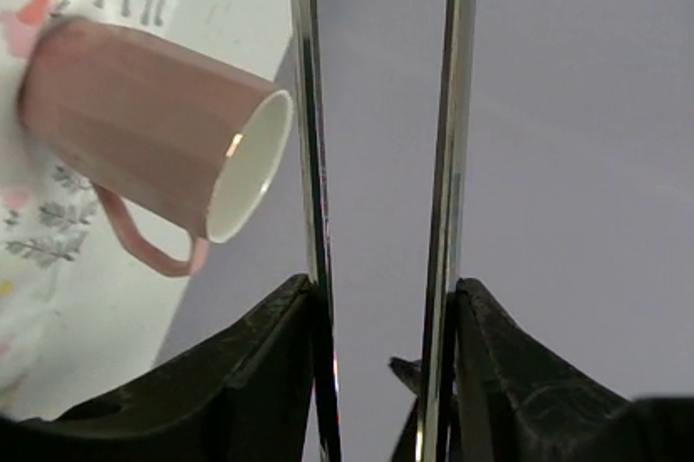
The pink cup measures 4.8 inches across.
